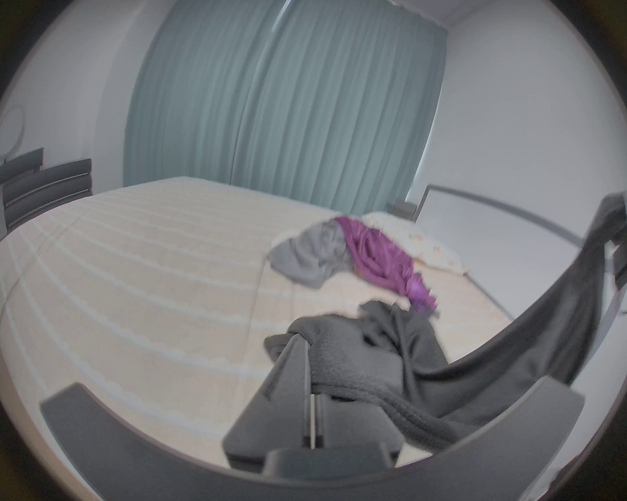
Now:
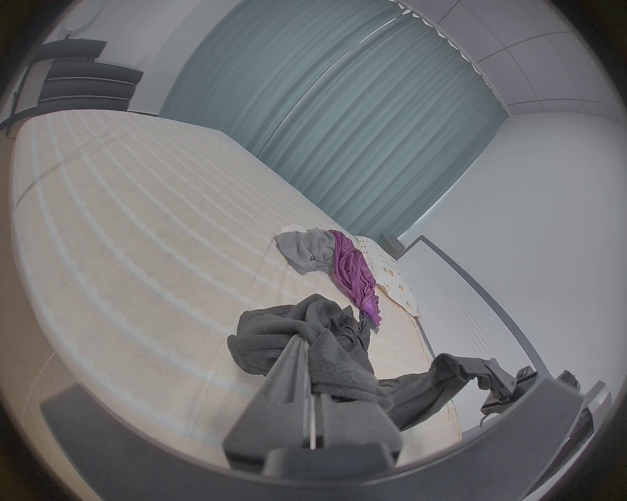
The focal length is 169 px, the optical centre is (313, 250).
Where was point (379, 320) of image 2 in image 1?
[434, 300]
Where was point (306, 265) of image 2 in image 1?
[317, 275]
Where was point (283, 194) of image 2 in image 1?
[267, 205]
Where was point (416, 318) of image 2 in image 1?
[466, 274]
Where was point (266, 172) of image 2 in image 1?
[242, 192]
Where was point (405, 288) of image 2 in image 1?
[441, 247]
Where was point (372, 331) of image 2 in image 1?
[433, 319]
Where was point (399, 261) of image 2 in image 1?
[419, 221]
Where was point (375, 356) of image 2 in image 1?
[450, 351]
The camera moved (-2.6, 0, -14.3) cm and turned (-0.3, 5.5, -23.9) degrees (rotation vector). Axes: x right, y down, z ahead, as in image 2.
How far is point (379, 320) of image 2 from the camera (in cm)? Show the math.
Match in image 1: (434, 300)
Lens distortion: too large to triangulate
Depth ≈ 60.0 cm
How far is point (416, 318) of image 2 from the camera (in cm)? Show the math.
Match in image 1: (466, 274)
Lens distortion: too large to triangulate
Depth ≈ 94.2 cm
